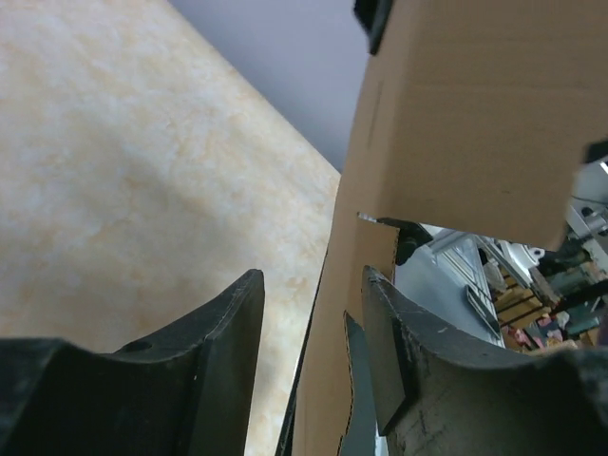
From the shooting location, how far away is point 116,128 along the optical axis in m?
0.43

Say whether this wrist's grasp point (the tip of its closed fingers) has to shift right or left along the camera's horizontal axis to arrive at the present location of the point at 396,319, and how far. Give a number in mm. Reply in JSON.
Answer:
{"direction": "right", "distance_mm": 21}

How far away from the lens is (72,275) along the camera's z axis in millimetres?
313

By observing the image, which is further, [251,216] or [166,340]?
[251,216]

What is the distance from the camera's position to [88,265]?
1.072ft

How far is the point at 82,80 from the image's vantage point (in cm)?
43.8

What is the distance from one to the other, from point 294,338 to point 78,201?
0.28 metres

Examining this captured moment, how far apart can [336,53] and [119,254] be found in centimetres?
60.0

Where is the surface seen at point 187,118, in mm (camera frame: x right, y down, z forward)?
(-178, -162, 543)

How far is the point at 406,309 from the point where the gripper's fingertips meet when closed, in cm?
5.7

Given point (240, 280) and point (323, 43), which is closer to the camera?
point (240, 280)

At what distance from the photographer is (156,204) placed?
41.7 centimetres

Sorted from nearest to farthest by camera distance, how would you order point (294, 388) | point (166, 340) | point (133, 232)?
point (166, 340) < point (133, 232) < point (294, 388)

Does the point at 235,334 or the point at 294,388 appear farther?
the point at 294,388

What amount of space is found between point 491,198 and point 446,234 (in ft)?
2.85

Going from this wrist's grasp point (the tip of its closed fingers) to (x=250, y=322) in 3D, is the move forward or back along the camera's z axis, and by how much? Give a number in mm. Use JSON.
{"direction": "back", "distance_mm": 32}

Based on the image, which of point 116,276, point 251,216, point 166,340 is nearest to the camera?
point 166,340

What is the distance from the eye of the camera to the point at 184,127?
527 mm

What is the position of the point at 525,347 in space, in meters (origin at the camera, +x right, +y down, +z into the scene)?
(1.852, 1.012, 3.136)

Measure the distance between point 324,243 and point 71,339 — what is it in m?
0.40

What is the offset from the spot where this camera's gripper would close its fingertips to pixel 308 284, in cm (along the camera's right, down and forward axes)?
(-0.2, 6.1, 38.5)

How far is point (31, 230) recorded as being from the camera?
0.31 meters

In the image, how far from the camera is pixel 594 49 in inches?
4.10

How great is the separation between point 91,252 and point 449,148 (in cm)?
32.8

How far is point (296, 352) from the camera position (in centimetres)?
44.9

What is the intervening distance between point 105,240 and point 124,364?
1.155 ft

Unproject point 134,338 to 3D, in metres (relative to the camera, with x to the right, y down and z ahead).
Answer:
(-0.152, 0.096, 0.322)
